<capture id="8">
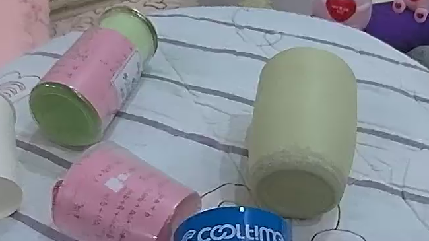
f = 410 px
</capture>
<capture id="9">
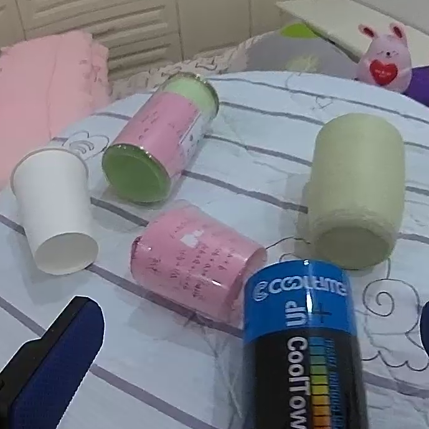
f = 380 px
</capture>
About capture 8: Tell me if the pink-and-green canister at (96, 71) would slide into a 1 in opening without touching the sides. No.
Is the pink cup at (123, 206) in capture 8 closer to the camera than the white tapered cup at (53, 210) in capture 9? Yes.
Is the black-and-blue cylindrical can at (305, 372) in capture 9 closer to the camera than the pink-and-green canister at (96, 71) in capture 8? Yes.
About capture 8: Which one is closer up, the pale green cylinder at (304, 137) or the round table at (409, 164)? pale green cylinder
